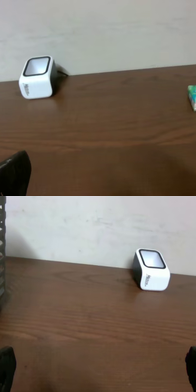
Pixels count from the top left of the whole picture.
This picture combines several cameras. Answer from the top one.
Operator: Horizontal alignment with the scanner at (36, 77) requires moving which way, left or right?
Robot: left
Operator: Along the approach direction, how far is the scanner at (36, 77) past the fingertips?
Robot: 14.3in
